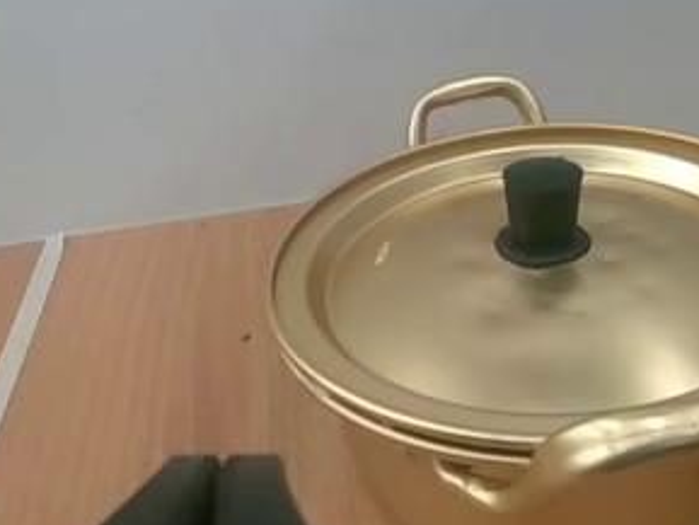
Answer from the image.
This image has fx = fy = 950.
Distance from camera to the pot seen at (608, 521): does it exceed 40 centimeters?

No.

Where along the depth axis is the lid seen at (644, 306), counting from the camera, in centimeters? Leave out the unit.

26

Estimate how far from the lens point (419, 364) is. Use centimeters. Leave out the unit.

25

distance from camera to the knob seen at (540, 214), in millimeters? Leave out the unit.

269

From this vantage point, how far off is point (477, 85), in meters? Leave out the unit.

0.36

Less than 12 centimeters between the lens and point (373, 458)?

No.

